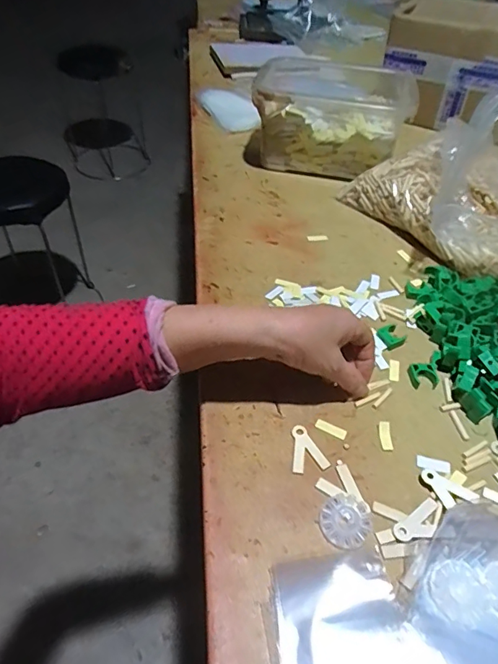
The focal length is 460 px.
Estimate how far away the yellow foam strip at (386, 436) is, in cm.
41.2
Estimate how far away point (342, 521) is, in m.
0.350
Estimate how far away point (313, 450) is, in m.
0.396
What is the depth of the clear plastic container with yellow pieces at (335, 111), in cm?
72.7
